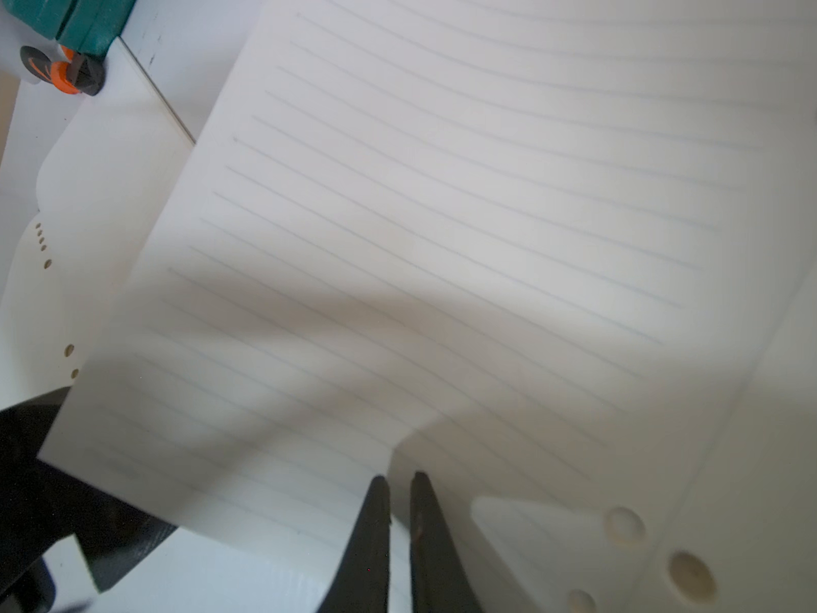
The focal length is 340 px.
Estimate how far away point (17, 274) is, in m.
0.299
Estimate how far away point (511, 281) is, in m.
0.090
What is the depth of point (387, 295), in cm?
10.3
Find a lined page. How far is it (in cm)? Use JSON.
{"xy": [497, 218], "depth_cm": 9.3}
